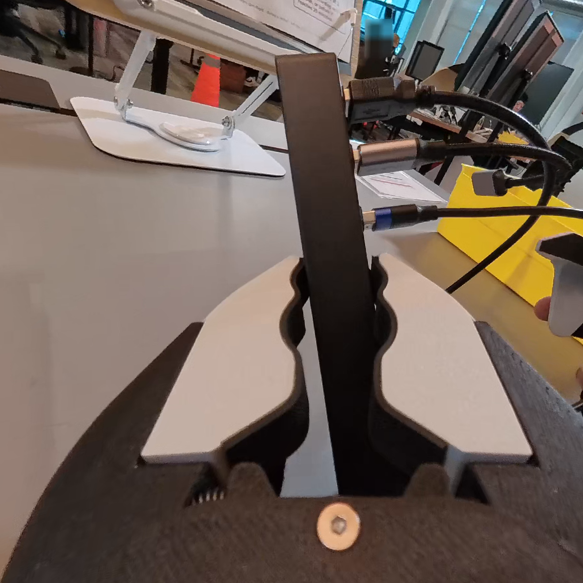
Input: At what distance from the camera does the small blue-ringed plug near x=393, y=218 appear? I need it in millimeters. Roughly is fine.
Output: 124 mm
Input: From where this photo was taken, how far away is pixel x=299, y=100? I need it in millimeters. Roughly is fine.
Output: 119 mm
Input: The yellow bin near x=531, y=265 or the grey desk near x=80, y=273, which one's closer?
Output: The grey desk
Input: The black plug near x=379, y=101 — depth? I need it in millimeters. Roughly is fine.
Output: 122 mm
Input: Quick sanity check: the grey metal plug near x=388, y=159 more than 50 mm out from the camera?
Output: Yes
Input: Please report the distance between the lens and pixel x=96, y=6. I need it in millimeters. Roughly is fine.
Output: 295 mm
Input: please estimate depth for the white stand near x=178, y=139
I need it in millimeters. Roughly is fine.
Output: 451 mm
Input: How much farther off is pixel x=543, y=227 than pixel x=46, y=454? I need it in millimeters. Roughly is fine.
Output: 221 mm
